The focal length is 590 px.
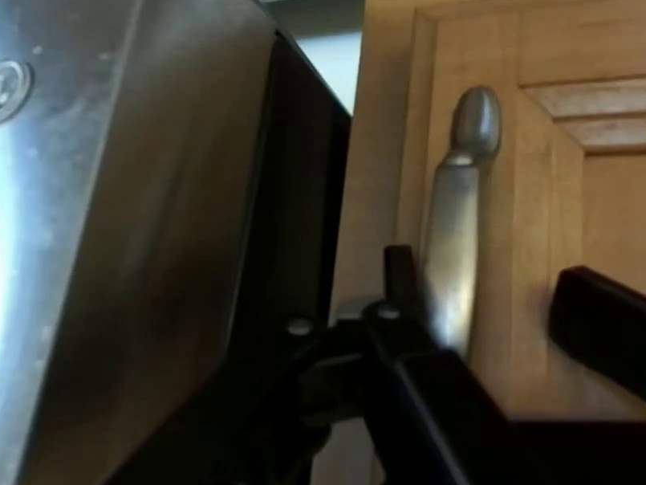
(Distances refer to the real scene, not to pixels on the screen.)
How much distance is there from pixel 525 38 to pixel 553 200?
0.172 feet

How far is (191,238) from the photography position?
0.471 ft

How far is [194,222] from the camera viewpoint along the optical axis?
14.5 cm

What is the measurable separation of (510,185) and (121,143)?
101 millimetres

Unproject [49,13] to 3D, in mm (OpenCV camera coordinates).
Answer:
(-63, -53, 143)

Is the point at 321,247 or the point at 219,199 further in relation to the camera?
the point at 321,247

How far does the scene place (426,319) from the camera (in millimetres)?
141

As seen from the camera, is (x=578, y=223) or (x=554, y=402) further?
(x=578, y=223)

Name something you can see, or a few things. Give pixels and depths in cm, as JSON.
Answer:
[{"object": "metal bar handle", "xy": [456, 220], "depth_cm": 14.8}]

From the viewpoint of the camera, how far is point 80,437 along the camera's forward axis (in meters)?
0.117

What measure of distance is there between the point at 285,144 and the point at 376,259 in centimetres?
4.5

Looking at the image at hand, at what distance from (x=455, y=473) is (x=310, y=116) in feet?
0.461

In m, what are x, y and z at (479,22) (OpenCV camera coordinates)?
(0.050, -0.071, 0.185)

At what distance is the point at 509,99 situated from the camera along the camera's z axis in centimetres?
17.2

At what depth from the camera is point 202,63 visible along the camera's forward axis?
0.148m

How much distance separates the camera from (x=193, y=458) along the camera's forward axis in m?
0.087

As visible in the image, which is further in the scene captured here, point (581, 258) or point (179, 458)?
point (581, 258)

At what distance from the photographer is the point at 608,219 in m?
0.160
